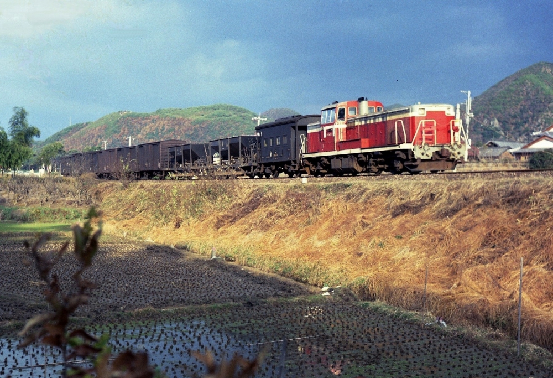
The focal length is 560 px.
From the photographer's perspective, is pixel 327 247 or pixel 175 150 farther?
pixel 175 150

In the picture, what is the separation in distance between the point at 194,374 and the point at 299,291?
45.5 feet

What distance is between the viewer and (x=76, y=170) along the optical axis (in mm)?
54000

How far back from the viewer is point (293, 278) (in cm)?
1753

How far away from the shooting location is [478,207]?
51.4ft

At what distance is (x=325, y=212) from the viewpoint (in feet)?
69.6

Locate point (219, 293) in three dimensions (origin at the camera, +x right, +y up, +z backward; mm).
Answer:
(-1526, -2786, -15039)

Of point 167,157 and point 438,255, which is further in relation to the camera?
point 167,157

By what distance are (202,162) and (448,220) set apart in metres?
25.7

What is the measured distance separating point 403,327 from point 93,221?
28283 mm

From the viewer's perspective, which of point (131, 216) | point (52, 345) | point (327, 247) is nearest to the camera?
point (52, 345)

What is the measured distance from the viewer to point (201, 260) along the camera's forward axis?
2117 centimetres

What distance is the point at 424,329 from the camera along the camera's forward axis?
11406mm

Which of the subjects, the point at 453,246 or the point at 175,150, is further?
the point at 175,150

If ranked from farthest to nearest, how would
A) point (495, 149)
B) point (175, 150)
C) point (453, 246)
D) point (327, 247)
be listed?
point (495, 149) → point (175, 150) → point (327, 247) → point (453, 246)

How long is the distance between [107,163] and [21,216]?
16302 mm

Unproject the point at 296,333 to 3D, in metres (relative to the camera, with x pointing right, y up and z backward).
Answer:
(0.40, -2.83, -11.06)

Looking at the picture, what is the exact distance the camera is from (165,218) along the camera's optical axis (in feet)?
105

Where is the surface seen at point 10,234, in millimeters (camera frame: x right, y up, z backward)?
(-13650, -2325, -28922)

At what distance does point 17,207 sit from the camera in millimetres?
43219

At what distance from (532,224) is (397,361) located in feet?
20.1

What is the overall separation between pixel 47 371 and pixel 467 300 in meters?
8.28

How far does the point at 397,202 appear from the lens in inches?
736
